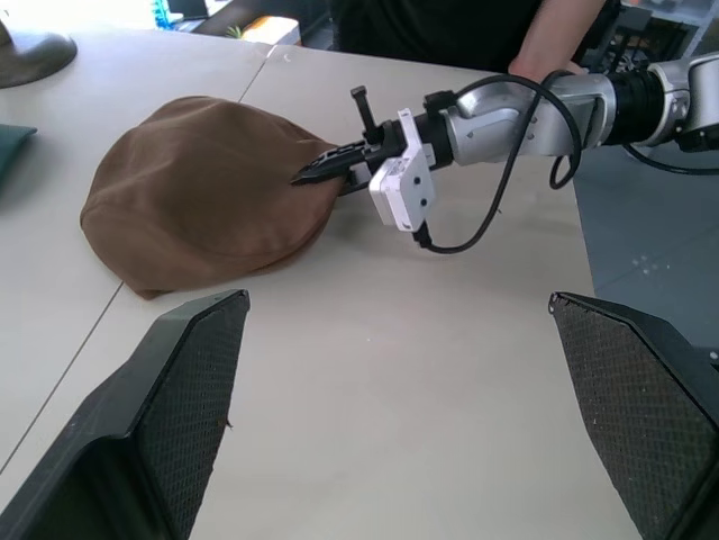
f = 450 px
Can you tell if the surface at (361, 483) is more than 20 centimetres away from the camera? Reply YES or NO. -> YES
how much farther is the surface at (288, 156) compared to the surface at (473, 99)
No need to be exact. Spell it out. -> Five centimetres
Has the surface at (42, 150) got more than 20 centimetres of space between it and the camera? Reply YES or NO. -> YES
Distance from the surface at (481, 154) to the surface at (473, 99)? No need to be exact. Spell it out. -> Four centimetres
Is the surface at (481, 154) farther from the camera than the surface at (57, 47), or is it the other way around? -> The surface at (57, 47)
Has the surface at (672, 348) got more than 5 centimetres of space between it and the camera? Reply YES or NO. -> YES
